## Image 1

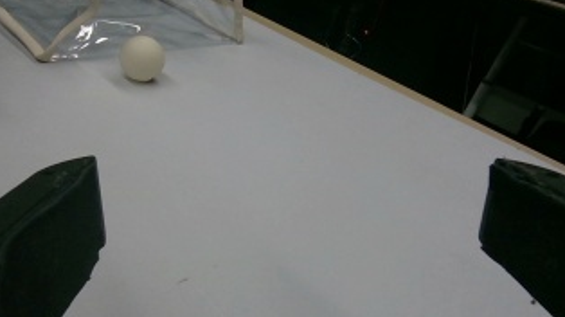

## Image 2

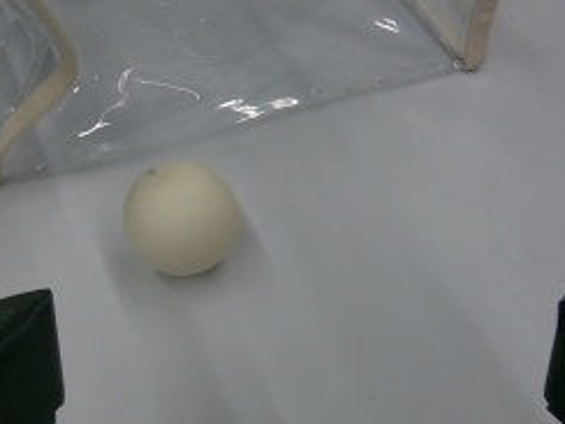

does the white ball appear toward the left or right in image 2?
Left
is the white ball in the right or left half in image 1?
Left
